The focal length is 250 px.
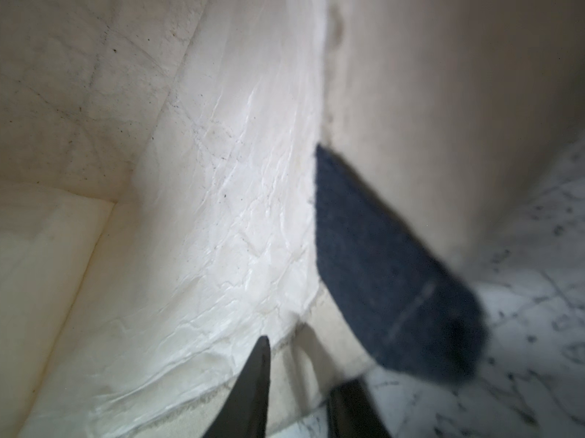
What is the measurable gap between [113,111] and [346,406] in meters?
0.268

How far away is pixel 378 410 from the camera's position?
8.2cm

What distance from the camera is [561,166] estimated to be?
72 mm

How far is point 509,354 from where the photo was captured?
66 mm

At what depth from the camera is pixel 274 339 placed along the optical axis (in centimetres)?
11.1

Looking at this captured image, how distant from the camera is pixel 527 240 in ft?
0.235

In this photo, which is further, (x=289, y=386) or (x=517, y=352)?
(x=289, y=386)

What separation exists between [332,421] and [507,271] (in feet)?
0.238

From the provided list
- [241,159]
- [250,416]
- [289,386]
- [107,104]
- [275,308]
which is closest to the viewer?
[250,416]

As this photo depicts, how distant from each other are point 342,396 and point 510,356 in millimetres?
47

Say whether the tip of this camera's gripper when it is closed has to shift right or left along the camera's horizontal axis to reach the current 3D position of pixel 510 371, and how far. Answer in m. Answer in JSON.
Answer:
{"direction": "right", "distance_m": 0.056}

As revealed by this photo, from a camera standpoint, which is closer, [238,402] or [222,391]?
[238,402]

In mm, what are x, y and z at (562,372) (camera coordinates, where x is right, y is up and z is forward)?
(66, -35, 59)

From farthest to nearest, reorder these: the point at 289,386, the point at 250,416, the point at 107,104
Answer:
the point at 107,104
the point at 289,386
the point at 250,416

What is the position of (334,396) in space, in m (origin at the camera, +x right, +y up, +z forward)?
(0.014, -0.055, 0.082)

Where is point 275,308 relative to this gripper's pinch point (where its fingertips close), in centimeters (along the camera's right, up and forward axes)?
(-1.1, 0.9, 2.3)

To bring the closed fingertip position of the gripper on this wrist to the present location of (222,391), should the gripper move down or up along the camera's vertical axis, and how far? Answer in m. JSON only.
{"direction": "down", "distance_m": 0.032}

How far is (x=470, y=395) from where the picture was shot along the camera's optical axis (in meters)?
0.069

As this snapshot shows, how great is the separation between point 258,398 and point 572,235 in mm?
96

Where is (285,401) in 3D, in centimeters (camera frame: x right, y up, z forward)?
(-0.3, -6.7, 9.7)

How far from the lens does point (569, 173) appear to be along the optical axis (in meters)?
0.070

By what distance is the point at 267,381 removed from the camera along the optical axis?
8.4 cm

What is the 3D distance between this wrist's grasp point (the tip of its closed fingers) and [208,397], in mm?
67

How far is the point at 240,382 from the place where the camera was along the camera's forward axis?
0.072 metres

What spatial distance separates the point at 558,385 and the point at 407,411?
0.039 metres

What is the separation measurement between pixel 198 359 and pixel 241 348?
32 mm

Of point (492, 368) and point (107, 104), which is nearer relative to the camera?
point (492, 368)
